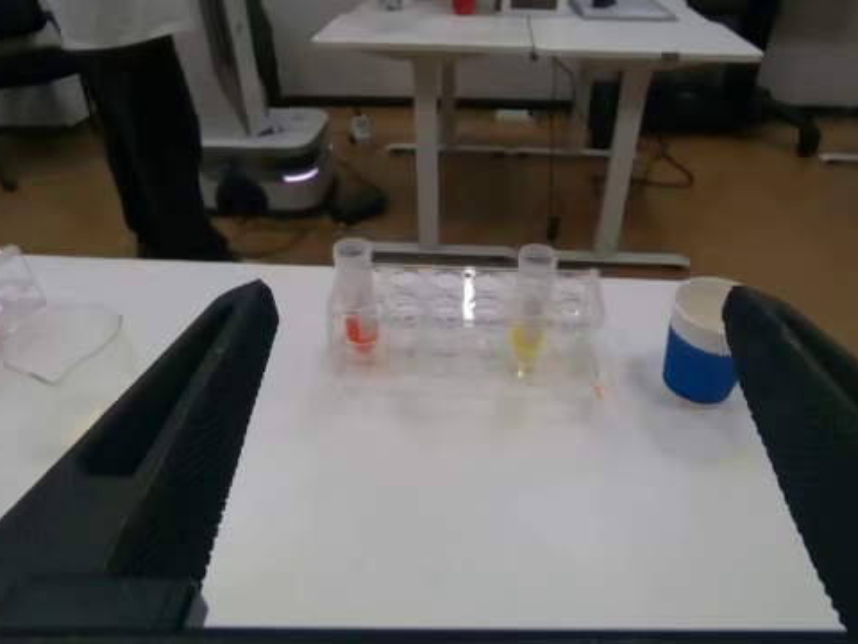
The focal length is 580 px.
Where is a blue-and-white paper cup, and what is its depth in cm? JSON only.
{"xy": [698, 360], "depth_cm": 46.4}
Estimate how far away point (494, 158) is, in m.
2.714
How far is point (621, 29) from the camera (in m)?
1.674
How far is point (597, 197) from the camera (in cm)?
240.3
